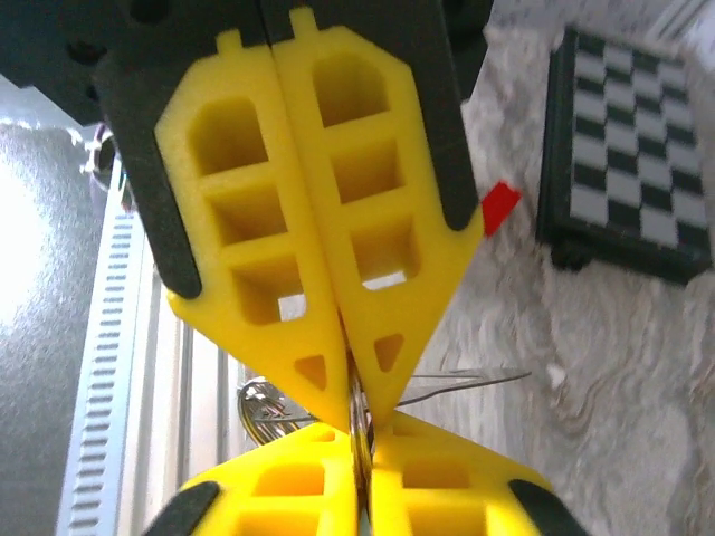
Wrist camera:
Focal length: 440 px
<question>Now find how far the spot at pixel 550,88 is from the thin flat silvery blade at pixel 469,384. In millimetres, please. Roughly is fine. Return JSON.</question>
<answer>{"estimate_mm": 442}</answer>
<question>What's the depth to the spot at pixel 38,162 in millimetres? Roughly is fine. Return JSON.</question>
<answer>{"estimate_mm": 440}</answer>
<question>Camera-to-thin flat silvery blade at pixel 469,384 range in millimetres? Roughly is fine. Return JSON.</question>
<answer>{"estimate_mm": 396}</answer>
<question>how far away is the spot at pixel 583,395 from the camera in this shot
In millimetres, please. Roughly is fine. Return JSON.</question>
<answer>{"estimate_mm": 411}</answer>
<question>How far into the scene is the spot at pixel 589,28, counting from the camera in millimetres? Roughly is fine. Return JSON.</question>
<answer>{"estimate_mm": 744}</answer>
